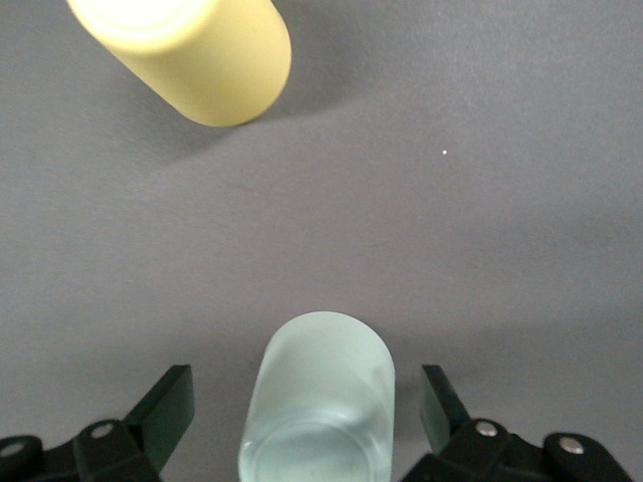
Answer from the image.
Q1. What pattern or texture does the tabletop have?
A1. Plain grey with a fine grain

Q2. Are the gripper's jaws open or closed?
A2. The jaws are open and spread apart.

Q3. distance from camera to the green cup at (319, 403)? Use a full sentence.
A3. The depth at the green cup at (319, 403) is 0.137 m.

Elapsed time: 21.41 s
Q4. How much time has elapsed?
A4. 21.41 s

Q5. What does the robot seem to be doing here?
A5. It seems to be lining up to grasp the pale green cup.

